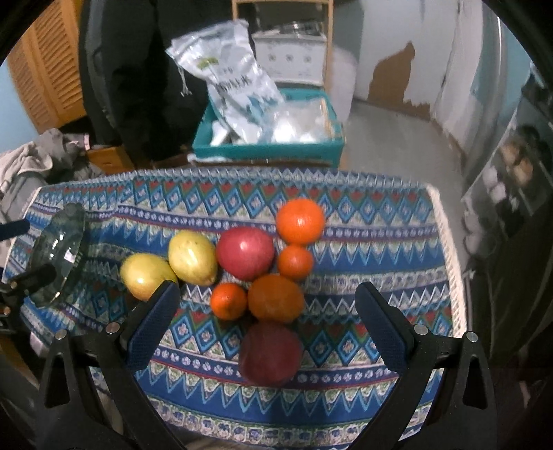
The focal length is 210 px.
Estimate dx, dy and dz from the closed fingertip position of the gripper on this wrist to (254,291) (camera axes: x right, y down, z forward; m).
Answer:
(-0.015, 0.038, 0.099)

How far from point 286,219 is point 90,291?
32.8 centimetres

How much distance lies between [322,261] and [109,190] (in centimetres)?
45.2

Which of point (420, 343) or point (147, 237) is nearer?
point (420, 343)

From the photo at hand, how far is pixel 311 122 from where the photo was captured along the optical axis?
44.9cm

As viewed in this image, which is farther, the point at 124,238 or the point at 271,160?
the point at 271,160

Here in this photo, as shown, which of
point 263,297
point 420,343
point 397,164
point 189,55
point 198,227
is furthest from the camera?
point 397,164

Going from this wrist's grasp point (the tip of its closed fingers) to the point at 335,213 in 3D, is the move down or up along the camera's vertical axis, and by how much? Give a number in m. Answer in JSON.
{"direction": "up", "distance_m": 0.053}

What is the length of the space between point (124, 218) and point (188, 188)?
0.130 meters

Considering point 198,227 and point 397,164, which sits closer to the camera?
point 198,227

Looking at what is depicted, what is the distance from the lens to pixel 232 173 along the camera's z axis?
0.353m

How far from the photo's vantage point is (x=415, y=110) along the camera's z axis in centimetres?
117.3

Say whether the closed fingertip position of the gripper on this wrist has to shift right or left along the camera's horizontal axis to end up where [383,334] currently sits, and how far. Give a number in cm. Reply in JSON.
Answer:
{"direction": "right", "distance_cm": 5.0}

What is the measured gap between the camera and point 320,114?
1.297ft

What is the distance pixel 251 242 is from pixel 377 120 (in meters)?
1.354

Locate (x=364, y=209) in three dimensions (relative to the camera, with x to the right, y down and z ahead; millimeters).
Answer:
(156, -23, 319)

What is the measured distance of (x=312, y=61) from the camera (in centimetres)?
49.7

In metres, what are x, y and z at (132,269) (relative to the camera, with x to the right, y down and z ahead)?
(-0.162, 0.054, 0.217)

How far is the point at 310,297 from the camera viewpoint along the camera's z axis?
0.265 meters

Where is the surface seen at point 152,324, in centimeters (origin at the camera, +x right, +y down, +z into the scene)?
(-5.0, 4.3, 7.5)

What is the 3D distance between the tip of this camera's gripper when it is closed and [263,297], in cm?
9.9

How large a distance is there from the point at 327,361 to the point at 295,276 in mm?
116

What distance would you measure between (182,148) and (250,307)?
81.6cm

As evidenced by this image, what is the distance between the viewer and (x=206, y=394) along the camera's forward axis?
0.602 ft

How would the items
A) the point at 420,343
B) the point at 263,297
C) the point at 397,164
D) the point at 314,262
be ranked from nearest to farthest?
the point at 420,343, the point at 263,297, the point at 314,262, the point at 397,164

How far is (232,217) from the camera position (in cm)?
32.9

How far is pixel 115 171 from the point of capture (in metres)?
0.842
